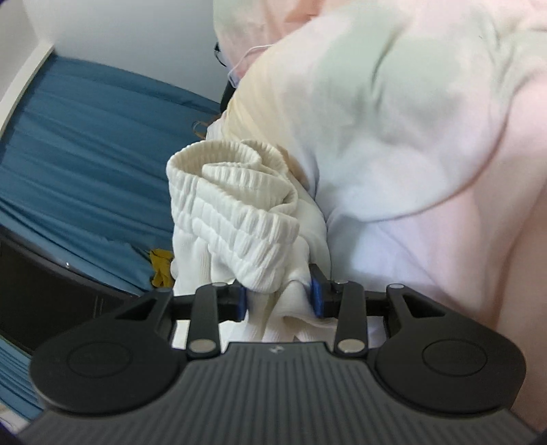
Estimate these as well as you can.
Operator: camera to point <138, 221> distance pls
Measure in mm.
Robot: approx. 1474 mm
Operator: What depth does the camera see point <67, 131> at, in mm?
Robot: approx. 1284 mm
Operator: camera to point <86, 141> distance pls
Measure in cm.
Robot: approx. 134.4 cm
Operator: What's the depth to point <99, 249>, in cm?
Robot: approx. 132.6 cm
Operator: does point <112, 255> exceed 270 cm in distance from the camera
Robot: no
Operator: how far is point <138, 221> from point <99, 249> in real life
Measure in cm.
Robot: approx. 33.2 cm
